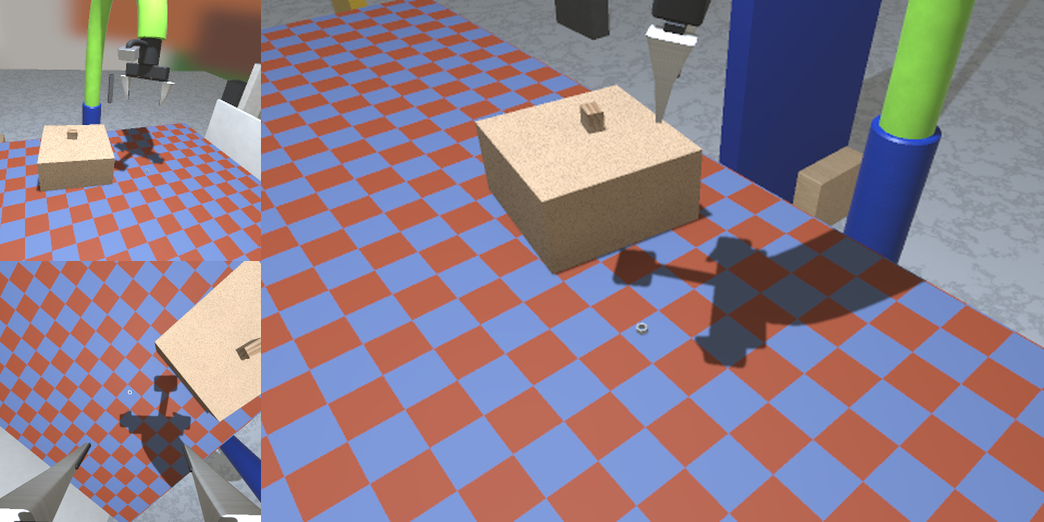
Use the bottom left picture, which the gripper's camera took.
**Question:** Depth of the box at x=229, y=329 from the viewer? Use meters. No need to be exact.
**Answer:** The camera sees the box at x=229, y=329 at a depth of 0.19 m.

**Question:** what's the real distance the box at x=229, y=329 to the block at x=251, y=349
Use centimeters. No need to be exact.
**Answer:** Between the box at x=229, y=329 and the block at x=251, y=349, the distance is 5 cm.

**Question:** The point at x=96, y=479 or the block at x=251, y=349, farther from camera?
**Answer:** For the point at x=96, y=479 versus the block at x=251, y=349, the deeper object is the point at x=96, y=479.

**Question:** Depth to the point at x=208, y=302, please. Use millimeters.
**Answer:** Seen from the camera, the point at x=208, y=302 lies at a depth of 190 mm.

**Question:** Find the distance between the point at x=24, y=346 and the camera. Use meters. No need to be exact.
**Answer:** From the lens, the point at x=24, y=346 is about 0.38 m away.

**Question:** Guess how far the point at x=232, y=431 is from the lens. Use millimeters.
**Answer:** The point at x=232, y=431 lies at roughly 297 mm from the camera.

